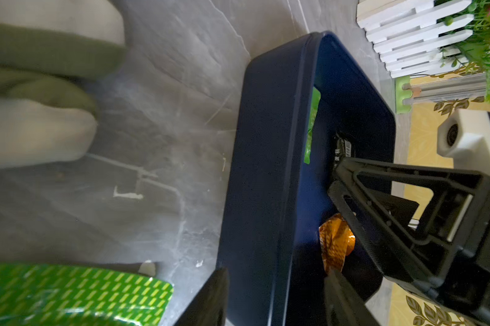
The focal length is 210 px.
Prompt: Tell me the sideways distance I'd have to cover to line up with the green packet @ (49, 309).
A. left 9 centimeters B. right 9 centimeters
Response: A.

